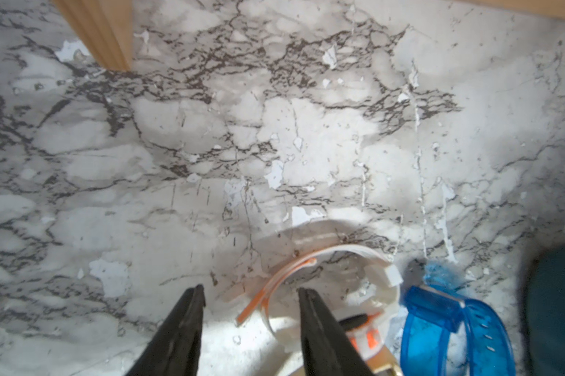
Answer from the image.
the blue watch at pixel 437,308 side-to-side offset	Right 9 cm
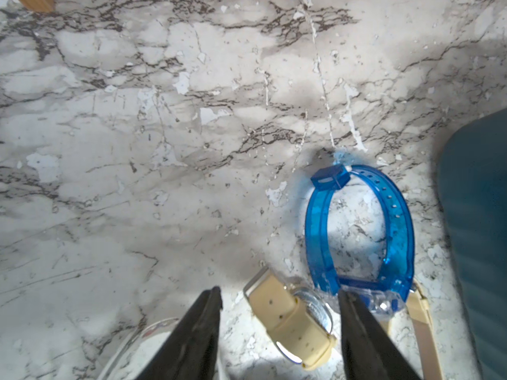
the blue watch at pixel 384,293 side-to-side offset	Right 6 cm
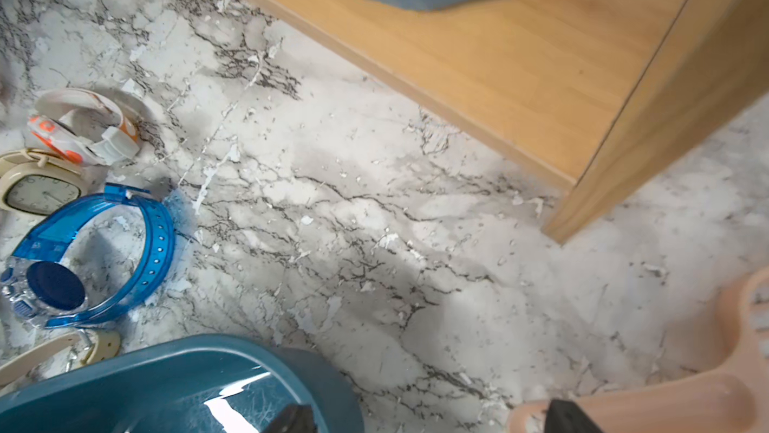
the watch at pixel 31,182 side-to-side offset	Left 22 cm
